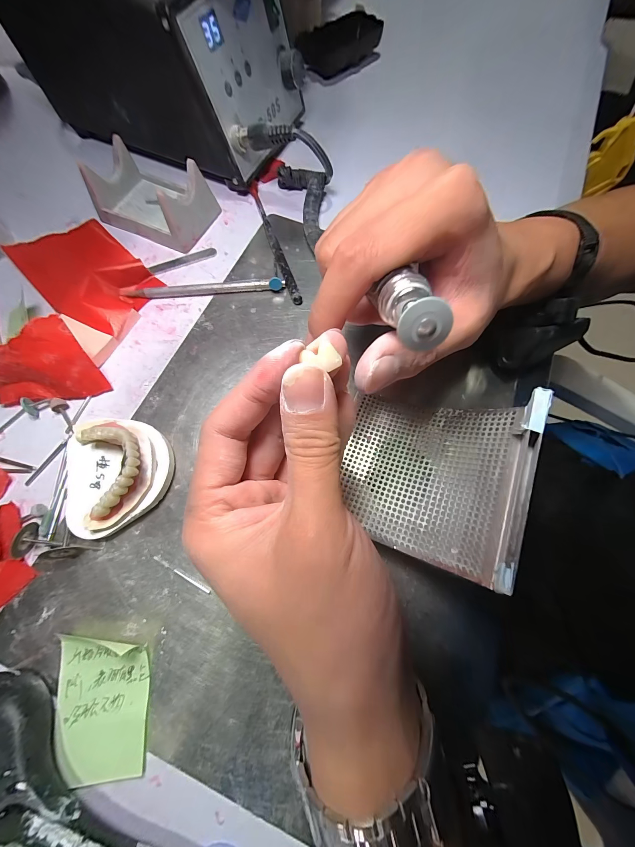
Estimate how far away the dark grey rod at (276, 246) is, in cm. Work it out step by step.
Edge pixels: (250, 190), (299, 306)
Physical size ≈ 11.7 cm
Size in the image = √((299 − 250)² + (306 − 190)²) = 126 px
Focal length ≈ 290 px
Distance = focal length × physical size ÷ size in the image = 290 × 11.7 ÷ 126 = 26.9 cm
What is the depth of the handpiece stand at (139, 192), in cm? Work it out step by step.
Edge pixels: (78, 165), (217, 218)
Physical size ≈ 13.8 cm
Size in the image = √((217 − 78)² + (218 − 165)²) = 149 px
Distance = focal length × physical size ÷ size in the image = 290 × 13.8 ÷ 149 = 26.9 cm
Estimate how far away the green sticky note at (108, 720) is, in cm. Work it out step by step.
Edge pixels: (106, 640), (97, 785)
Physical size ≈ 8.2 cm
Size in the image = √((106 − 97)² + (785 − 640)²) = 145 px
Distance = focal length × physical size ÷ size in the image = 290 × 8.2 ÷ 145 = 16.4 cm
